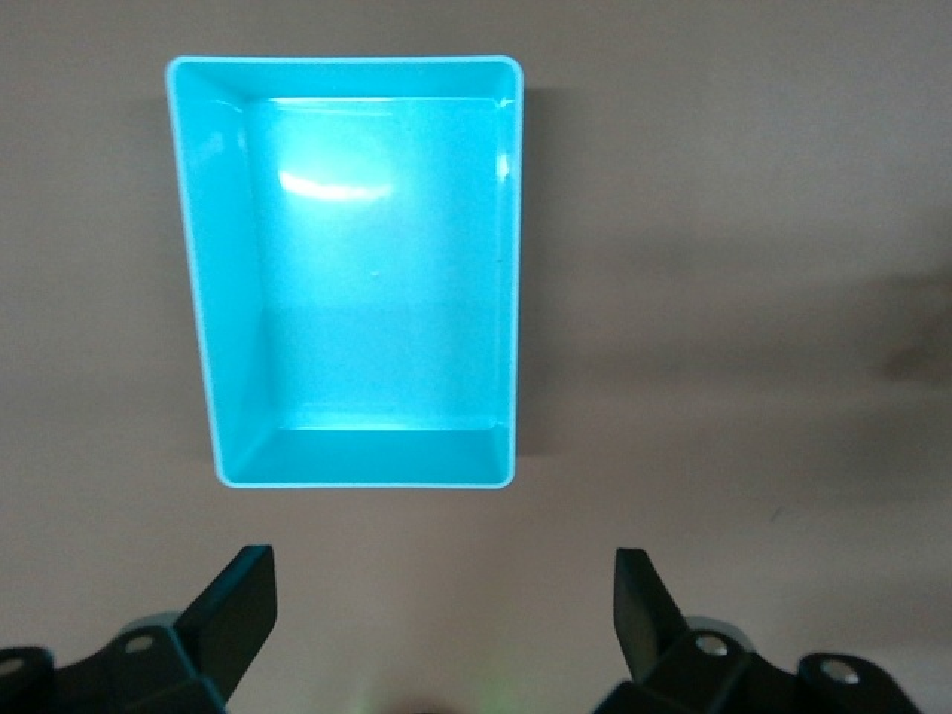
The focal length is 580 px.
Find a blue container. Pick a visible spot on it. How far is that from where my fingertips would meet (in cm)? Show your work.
Where the fingertips would meet: at (444, 581), depth ≈ 16.4 cm
Blue container: at (351, 185), depth ≈ 50.1 cm
Ahead = object depth − fingertip depth = 50.1 − 16.4 = 33.7 cm
Right of the fingertips ≈ -10.2 cm
Down from the fingertips ≈ -21.7 cm
Straight-line distance = √(ahead² + right² + down²) = √(33.7² + (-10.2)² + (-21.7)²) = 41.4 cm
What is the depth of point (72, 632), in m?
0.626
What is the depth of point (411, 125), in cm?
48.8
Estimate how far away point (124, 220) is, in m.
0.508
